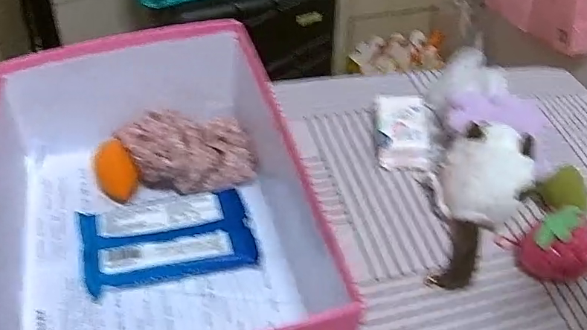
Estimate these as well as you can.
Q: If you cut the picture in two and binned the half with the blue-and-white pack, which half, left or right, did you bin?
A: left
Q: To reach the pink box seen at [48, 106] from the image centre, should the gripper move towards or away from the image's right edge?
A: away from
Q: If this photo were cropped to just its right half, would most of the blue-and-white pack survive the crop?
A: no
